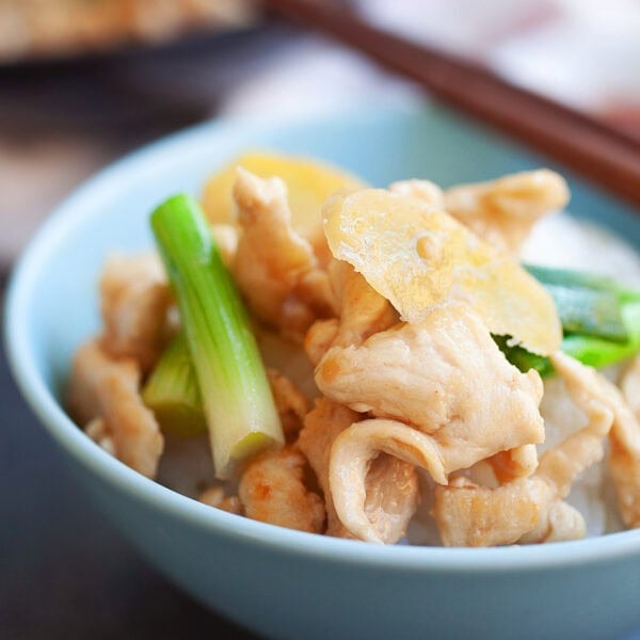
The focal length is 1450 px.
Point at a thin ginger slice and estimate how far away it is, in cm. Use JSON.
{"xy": [299, 191], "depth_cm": 31.5}
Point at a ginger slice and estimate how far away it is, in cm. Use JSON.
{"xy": [438, 266], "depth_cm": 23.8}
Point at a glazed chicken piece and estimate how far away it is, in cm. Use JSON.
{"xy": [427, 404], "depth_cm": 23.0}
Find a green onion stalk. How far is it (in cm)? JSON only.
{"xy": [216, 338], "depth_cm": 26.1}
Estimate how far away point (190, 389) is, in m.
0.271
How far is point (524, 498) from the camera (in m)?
0.239
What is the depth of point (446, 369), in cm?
23.1
